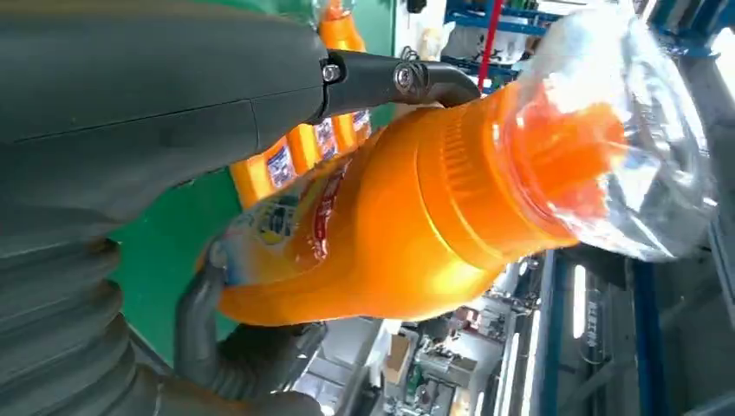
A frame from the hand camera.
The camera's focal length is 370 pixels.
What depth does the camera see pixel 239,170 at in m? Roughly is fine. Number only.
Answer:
0.38
